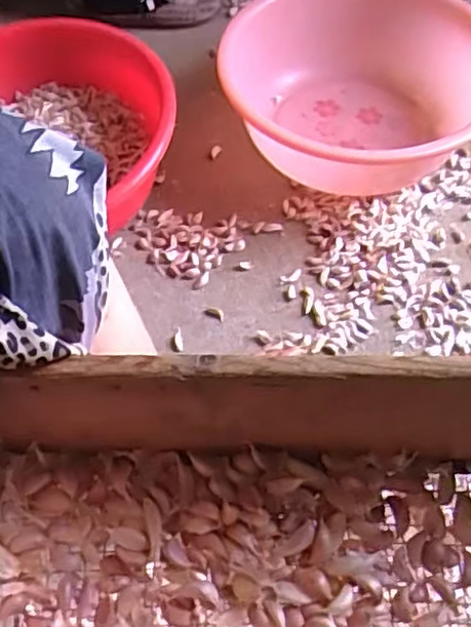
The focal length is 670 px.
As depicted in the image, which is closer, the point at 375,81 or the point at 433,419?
the point at 433,419

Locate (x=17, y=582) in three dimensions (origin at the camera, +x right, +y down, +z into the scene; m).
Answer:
(-0.113, 0.139, 0.347)

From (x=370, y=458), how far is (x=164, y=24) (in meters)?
0.956

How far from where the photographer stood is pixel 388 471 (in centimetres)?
36.7

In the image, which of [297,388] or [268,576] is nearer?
[297,388]

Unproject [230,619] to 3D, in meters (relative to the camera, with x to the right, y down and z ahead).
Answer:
(-0.003, 0.155, 0.342)

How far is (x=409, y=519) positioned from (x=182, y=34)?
38.59 inches

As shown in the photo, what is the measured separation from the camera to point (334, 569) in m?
0.339

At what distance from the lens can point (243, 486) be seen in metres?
0.358

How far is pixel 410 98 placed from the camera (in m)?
0.965

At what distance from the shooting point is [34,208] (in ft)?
0.930

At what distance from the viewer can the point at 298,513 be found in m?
0.351

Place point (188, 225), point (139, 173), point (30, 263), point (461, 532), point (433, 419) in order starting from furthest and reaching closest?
point (188, 225) → point (139, 173) → point (461, 532) → point (433, 419) → point (30, 263)

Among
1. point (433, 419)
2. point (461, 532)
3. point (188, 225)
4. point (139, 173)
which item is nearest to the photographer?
point (433, 419)

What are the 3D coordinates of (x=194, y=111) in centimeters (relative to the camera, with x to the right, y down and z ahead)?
(-6.2, -30.2, 100.1)

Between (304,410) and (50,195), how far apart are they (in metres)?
0.155

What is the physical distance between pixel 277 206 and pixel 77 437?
608mm

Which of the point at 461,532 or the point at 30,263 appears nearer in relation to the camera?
the point at 30,263

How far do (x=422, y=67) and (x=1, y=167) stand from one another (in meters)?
0.812

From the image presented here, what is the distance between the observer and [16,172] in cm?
28.3

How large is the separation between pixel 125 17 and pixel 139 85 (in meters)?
0.266

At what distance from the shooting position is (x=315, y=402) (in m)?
0.315

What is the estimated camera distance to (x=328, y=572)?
34.0 centimetres
